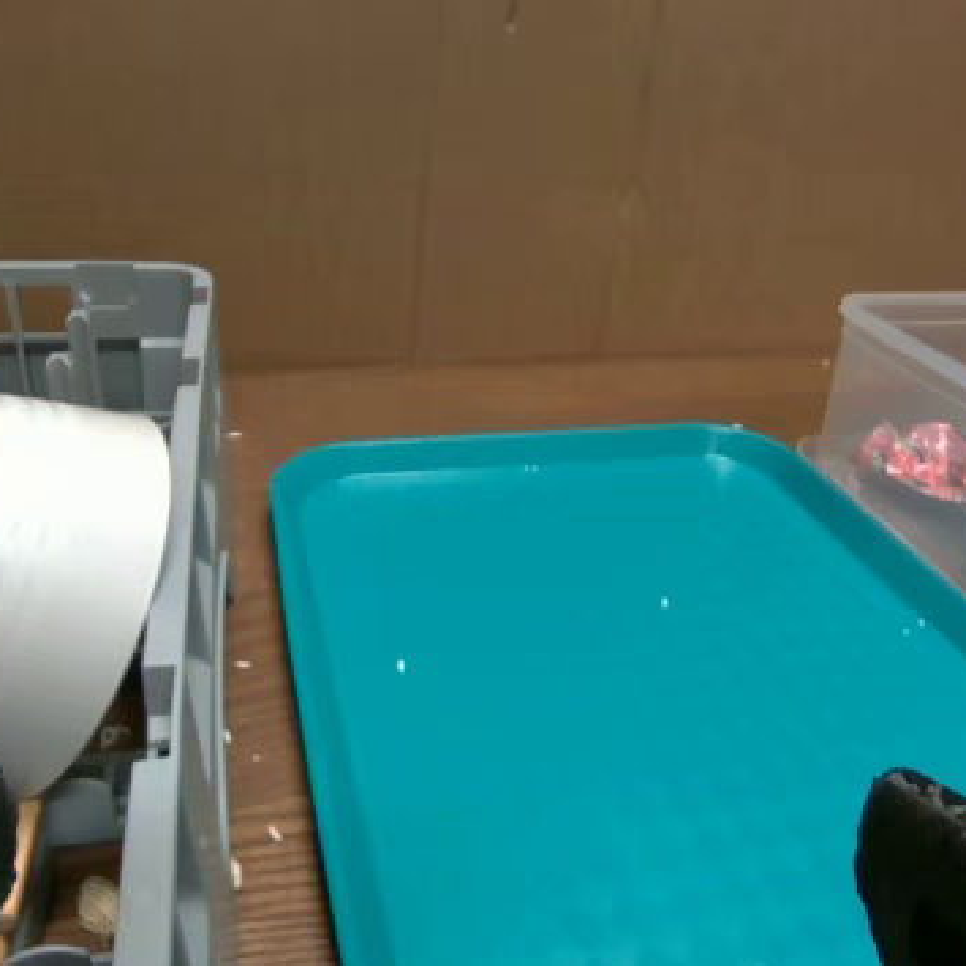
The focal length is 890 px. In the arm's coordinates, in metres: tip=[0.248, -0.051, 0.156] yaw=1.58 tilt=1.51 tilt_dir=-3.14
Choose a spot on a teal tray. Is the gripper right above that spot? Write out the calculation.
Teal tray: pixel (635, 651)
Spot straight below the gripper: below the picture
Error right in the picture ≈ 0.095 m
Error up in the picture ≈ 0.224 m
Picture right, in the arm's axes = (cos(yaw), sin(yaw)) = (cos(1.58), sin(1.58)) = (-0.009, 1.000)
Picture up, in the arm's axes = (-sin(yaw), cos(yaw)) = (-1.000, -0.009)
Move = error right * picture right + error up * picture up = 0.095 * (-0.009, 1.000) + 0.224 * (-1.000, -0.009) = (-0.225, 0.093) m
New position = tip + move = (0.248, -0.051) + (-0.225, 0.093) = (0.023, 0.042) m
Distance to move = sqrt((-0.225)^2 + 0.093^2) = 0.243 m
Lined up (within 0.02 m)? 0.243 >= 0.02, so no
